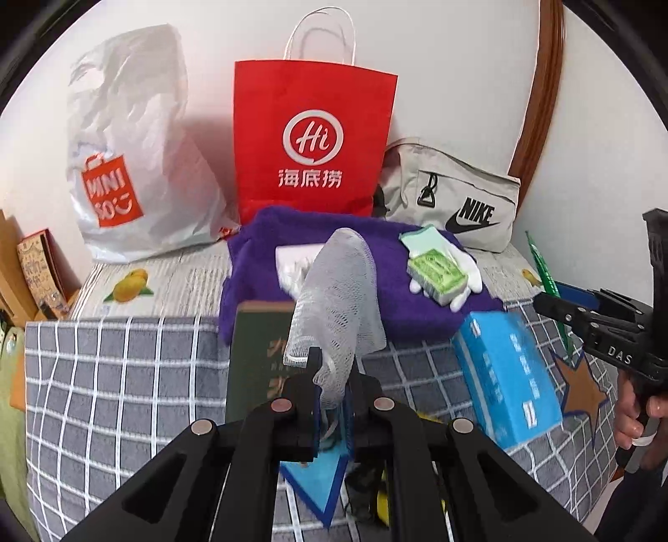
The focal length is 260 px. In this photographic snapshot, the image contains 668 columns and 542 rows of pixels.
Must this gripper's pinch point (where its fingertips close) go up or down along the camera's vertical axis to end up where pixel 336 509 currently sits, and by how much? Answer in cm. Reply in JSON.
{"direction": "down", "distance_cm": 14.1}

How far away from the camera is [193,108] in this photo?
316 mm

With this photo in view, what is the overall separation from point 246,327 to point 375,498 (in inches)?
6.65

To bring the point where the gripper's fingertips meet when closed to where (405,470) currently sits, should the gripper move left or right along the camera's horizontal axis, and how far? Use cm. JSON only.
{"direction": "right", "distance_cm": 1.8}

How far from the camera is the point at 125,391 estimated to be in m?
0.182

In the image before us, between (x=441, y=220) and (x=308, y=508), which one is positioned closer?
(x=308, y=508)

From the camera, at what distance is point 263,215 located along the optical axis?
370 millimetres

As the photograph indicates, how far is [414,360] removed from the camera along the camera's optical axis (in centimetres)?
26.5

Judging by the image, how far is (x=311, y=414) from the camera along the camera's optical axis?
0.246ft

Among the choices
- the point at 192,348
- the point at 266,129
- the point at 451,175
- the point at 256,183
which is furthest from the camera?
the point at 451,175

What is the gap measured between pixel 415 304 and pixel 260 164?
0.292 meters

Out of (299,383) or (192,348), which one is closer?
(299,383)

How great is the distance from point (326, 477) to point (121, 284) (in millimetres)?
352

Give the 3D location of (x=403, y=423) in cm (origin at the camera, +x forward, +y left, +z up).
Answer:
(6.7, -2.2, -4.0)

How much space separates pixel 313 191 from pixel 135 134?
274 mm

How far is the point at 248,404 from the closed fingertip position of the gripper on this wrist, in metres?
0.072

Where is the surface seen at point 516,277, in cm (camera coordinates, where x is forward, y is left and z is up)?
(42.0, -38.0, 2.6)

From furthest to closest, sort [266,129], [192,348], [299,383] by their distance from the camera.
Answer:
[266,129] → [192,348] → [299,383]

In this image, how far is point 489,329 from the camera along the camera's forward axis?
0.772 ft

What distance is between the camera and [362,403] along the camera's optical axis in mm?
78

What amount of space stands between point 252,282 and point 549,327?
47.7 centimetres

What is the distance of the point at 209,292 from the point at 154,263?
0.121 m

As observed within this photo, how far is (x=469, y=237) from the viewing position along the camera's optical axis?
43.6 cm

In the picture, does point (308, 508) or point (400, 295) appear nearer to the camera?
point (308, 508)

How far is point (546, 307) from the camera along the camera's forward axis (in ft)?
0.500

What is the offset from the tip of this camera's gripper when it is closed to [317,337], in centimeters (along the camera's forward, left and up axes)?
(-3.3, 0.5, 1.6)

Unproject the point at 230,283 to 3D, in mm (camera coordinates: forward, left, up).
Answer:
(249, 102, 7)
